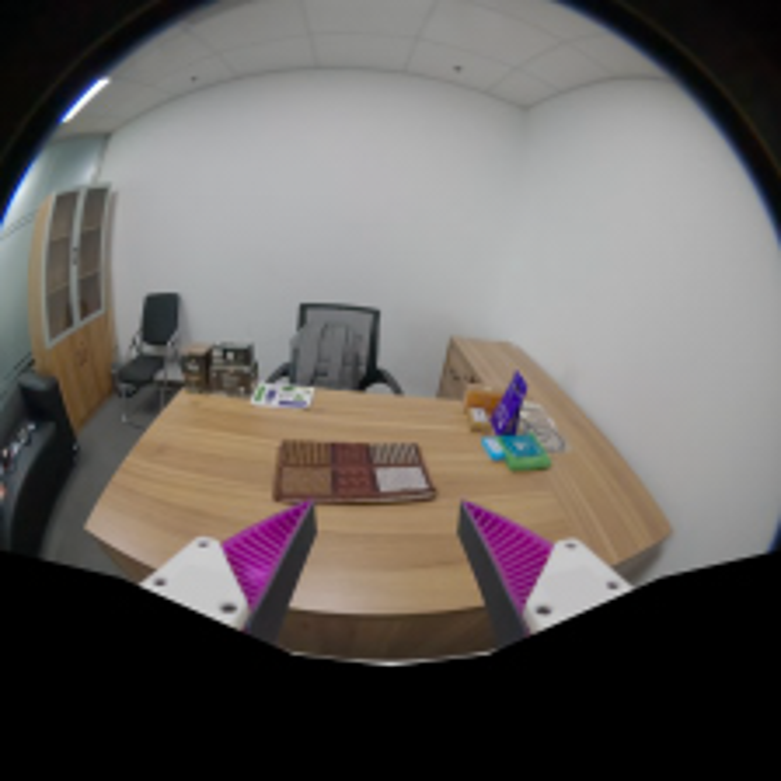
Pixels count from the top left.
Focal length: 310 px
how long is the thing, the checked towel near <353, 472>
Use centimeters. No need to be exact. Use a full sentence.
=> From one end to the other, the checked towel near <353, 472> is roughly 35 centimeters.
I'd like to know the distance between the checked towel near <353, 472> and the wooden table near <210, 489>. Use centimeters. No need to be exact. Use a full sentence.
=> A straight line from the checked towel near <353, 472> to the wooden table near <210, 489> would be 33 centimeters long.
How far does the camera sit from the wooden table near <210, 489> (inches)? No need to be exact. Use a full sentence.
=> The distance from the camera to the wooden table near <210, 489> is 22 inches.
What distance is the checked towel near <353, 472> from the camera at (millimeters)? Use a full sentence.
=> Seen from the camera, the checked towel near <353, 472> lies at a depth of 670 millimeters.
